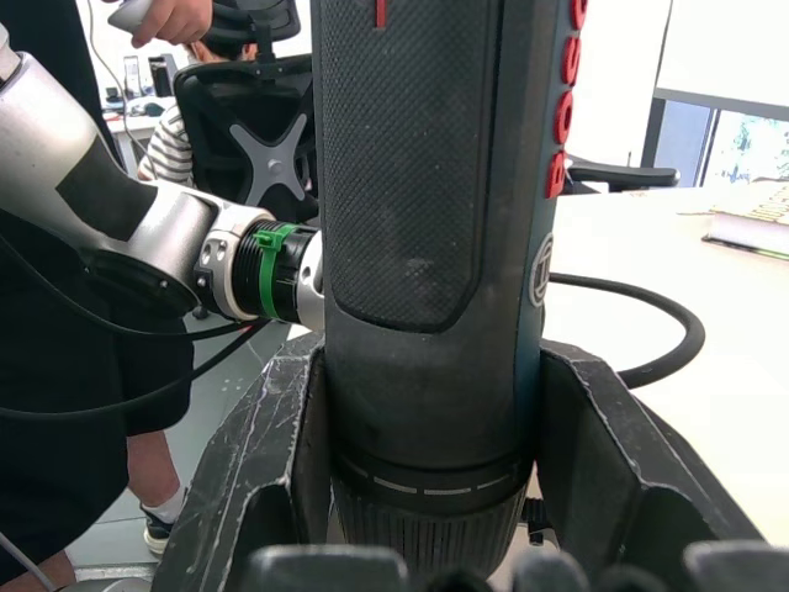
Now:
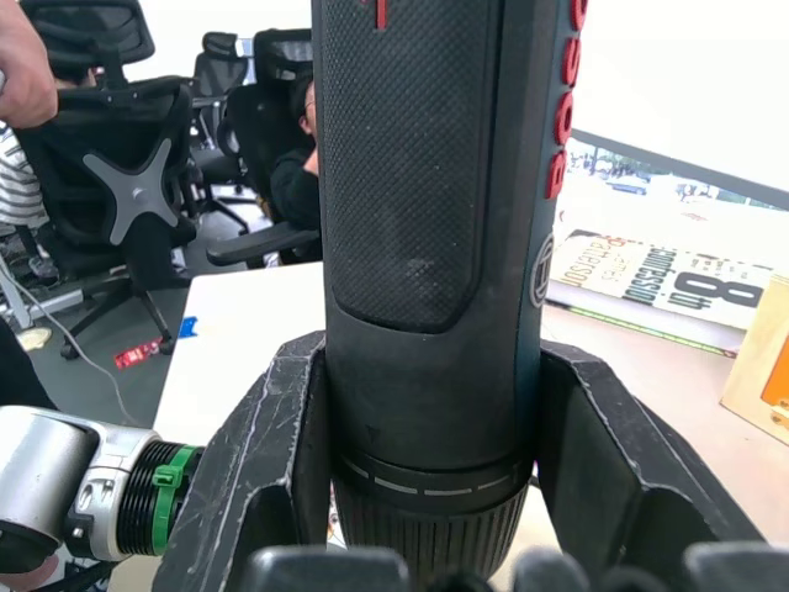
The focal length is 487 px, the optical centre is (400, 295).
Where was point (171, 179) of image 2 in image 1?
[302, 155]
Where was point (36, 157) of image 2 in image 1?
[191, 125]
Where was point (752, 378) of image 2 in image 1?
out of view
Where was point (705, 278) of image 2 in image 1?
out of view
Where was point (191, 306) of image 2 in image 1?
hidden
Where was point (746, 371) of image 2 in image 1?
out of view
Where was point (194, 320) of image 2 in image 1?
hidden
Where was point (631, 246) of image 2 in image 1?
out of view
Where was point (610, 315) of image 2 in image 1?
out of view
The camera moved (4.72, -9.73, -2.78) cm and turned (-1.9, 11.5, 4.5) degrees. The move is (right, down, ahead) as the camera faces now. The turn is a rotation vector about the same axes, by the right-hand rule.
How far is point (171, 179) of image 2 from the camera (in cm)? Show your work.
Match in image 1: (302, 155)
Lens distortion: small
With the camera's turn undone = (302, 155) rotated by (1.9, -11.5, -4.5) degrees = (180, 140)
Shift in y = 140 − 179 = -39 px
Pixels from centre = 140 − 295 = -155 px
Depth = (focal length × move down − pixels from centre × move ahead) ÷ shift = (487 × (-9.73) − (-155) × (-2.78)) ÷ (-39) = (-4738.51 − 430.9) ÷ (-39) = -5169.41 ÷ (-39) = 132.5 cm
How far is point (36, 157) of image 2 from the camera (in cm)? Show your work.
Match in image 1: (191, 125)
Lens distortion: too large to triangulate
Depth by eye ≈ 108.4 cm
